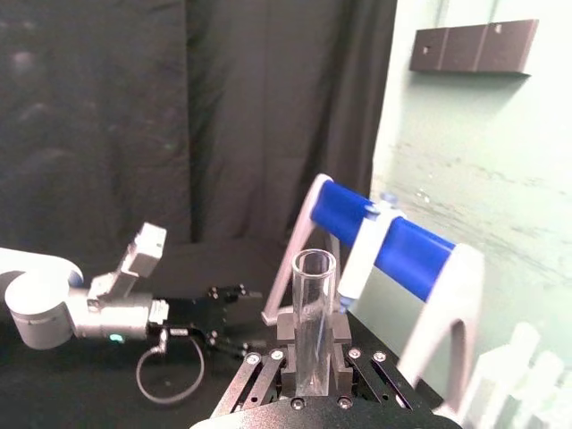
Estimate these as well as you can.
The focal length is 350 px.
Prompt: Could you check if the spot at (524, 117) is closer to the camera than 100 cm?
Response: yes

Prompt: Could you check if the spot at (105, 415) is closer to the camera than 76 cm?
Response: yes

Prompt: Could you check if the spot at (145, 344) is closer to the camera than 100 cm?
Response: yes

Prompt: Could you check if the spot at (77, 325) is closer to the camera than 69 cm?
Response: yes

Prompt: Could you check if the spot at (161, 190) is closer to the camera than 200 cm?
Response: yes

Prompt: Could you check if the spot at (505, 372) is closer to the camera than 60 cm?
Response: yes

